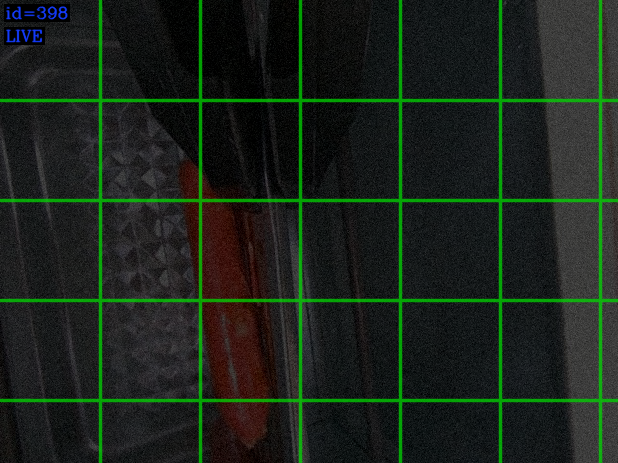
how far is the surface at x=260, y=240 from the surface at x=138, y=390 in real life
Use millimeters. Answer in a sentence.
The distance separating the surface at x=138, y=390 and the surface at x=260, y=240 is roughly 185 mm.
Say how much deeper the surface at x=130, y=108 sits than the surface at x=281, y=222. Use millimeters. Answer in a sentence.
Depth-wise, the surface at x=130, y=108 exceeds the surface at x=281, y=222 by 135 mm.
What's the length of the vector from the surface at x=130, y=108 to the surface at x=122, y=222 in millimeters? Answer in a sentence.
Going straight from the surface at x=130, y=108 to the surface at x=122, y=222 covers 67 mm.
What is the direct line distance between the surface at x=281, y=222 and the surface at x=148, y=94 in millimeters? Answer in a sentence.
As the crow flies, the surface at x=281, y=222 to the surface at x=148, y=94 is 37 mm.
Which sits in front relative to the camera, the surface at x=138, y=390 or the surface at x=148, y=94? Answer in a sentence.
Out of the surface at x=138, y=390 and the surface at x=148, y=94, closest to the camera is the surface at x=148, y=94.
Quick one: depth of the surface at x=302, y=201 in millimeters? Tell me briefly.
The surface at x=302, y=201 is at a depth of 84 mm.
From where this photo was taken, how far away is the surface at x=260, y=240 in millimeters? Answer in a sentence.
From the lens, the surface at x=260, y=240 is about 97 mm away.
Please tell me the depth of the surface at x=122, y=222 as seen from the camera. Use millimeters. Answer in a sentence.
From the lens, the surface at x=122, y=222 is about 222 mm away.
